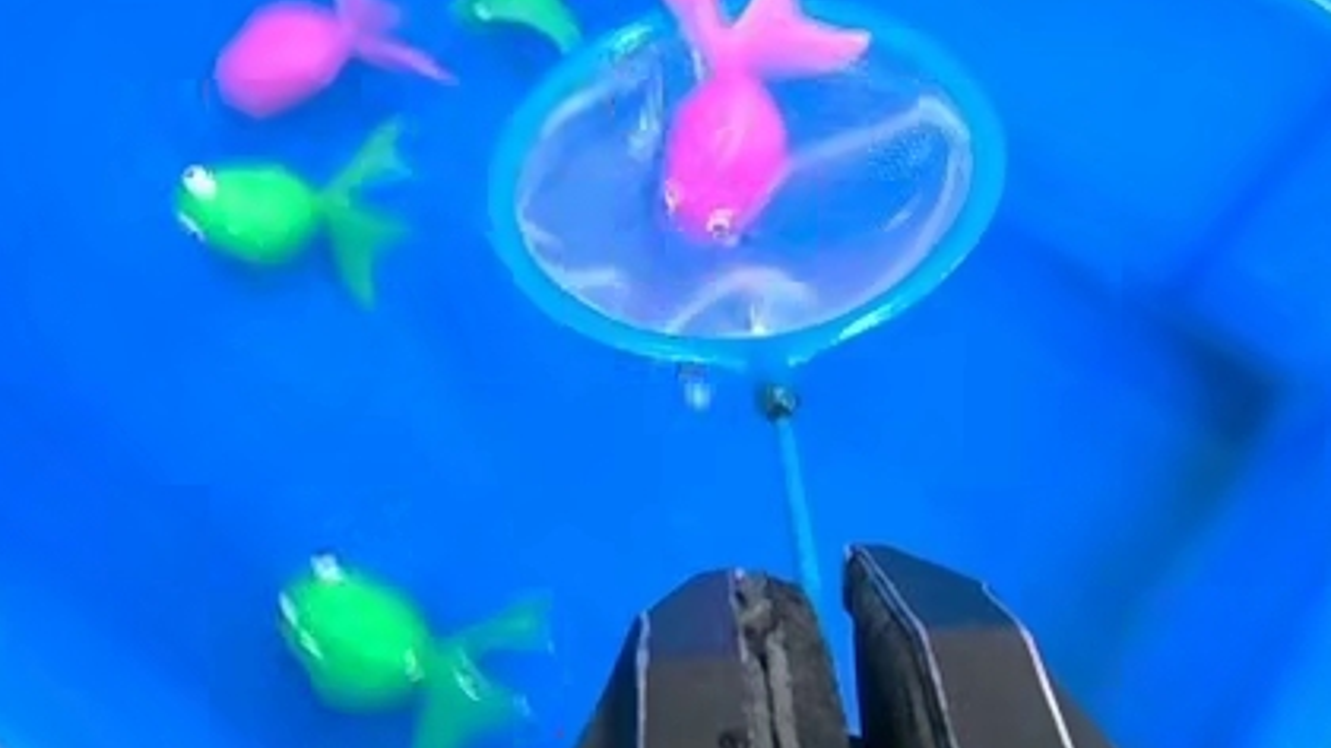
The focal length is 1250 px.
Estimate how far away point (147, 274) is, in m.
0.21
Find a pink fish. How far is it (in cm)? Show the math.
Position in the image: (289, 45)
Endpoints: (267, 115), (398, 10)
Apparent size = √((398 − 267)² + (115 − 10)²) = 168 px
Real size ≈ 3.3 cm
Distance from the camera = focal length × real size / apparent size = 1250 × 3.3 / 168 = 24.6 cm
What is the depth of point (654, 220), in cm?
18.4
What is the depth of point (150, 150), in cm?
22.1
